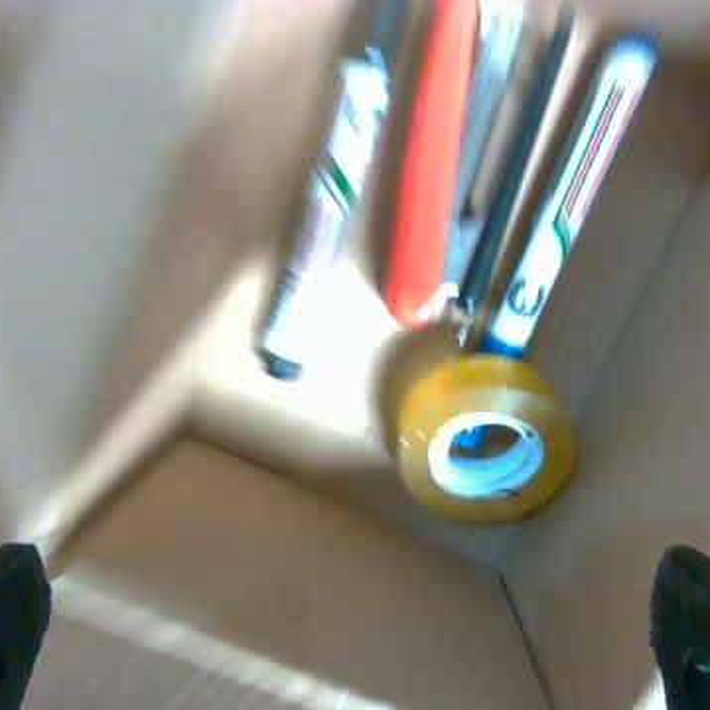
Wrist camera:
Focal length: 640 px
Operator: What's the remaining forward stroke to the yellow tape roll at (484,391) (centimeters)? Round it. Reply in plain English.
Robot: In the gripper's forward direction, the gap from the tips to the yellow tape roll at (484,391) measures 10 centimeters.
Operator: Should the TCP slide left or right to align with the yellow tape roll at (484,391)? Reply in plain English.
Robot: Relative to the end effector, the yellow tape roll at (484,391) falls on the right.
